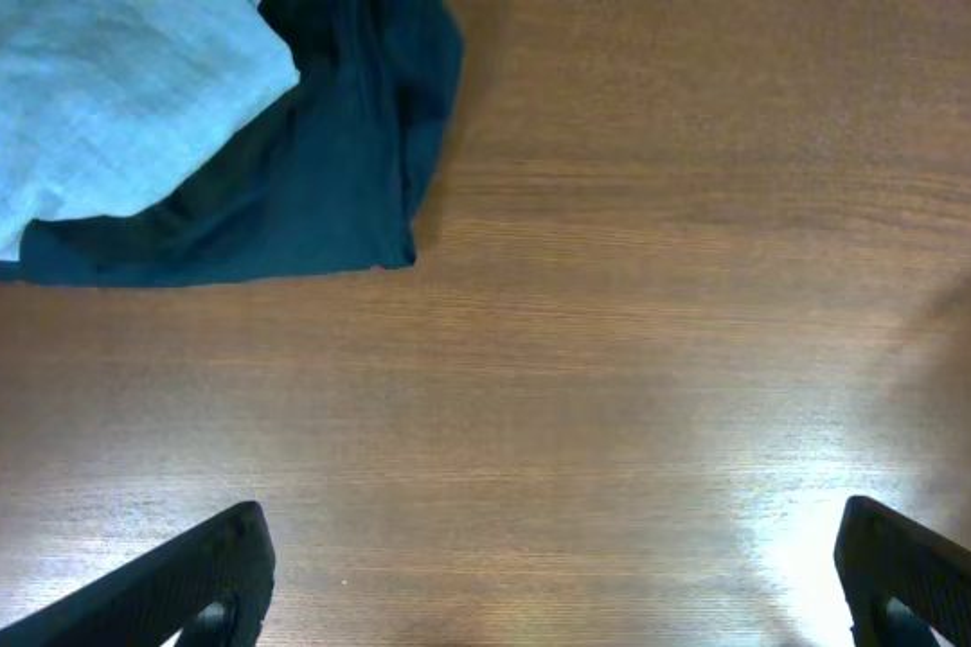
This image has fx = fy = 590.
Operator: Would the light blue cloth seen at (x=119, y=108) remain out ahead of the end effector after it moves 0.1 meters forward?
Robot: yes
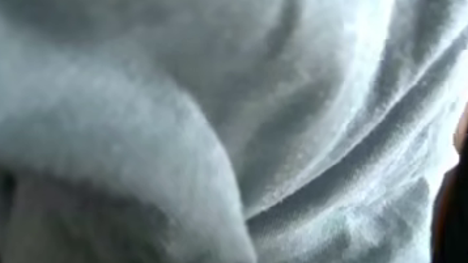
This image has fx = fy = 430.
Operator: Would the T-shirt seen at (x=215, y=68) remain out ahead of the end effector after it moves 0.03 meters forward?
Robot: no
